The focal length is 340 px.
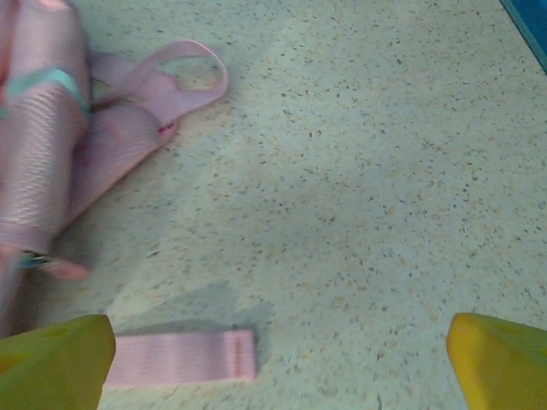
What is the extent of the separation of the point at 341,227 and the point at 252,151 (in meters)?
0.079

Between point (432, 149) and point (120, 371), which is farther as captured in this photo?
point (432, 149)

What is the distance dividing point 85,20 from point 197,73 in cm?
11.1

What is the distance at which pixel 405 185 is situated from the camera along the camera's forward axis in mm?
227

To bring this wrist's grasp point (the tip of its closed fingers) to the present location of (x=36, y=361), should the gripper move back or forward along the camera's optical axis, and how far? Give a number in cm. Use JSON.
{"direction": "back", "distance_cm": 2.6}

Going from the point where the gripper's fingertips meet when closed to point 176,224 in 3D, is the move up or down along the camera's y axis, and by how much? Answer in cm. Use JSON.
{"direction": "up", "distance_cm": 2.5}

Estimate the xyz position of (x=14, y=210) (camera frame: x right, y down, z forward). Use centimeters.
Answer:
(-11.8, 0.1, 15.0)

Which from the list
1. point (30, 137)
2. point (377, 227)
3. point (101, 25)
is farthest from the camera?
point (101, 25)

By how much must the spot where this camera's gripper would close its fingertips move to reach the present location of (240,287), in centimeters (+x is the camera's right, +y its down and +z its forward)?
(-2.1, 1.2, 10.4)

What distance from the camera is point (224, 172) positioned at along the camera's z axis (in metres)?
0.224

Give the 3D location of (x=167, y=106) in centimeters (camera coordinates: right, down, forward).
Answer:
(-7.2, -6.8, 22.3)

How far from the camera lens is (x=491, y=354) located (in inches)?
3.00

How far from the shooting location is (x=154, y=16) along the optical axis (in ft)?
0.908

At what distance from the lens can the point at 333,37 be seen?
0.277 metres

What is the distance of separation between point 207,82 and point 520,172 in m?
0.236

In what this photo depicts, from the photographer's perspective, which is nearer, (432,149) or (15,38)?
(15,38)

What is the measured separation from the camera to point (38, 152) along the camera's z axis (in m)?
0.159

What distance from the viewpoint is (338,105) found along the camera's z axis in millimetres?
249

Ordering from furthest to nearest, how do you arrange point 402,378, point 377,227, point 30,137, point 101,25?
point 101,25
point 377,227
point 402,378
point 30,137

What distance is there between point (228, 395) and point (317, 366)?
50mm

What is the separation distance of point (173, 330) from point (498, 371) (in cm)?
15.9

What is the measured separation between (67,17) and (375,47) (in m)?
0.221

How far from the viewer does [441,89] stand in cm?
26.1

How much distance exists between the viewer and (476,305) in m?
0.198

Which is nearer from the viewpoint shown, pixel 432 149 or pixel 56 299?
pixel 56 299

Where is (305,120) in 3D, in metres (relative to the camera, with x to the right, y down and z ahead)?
(0.022, -0.064, 0.242)

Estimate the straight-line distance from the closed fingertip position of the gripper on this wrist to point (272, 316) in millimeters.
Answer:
102
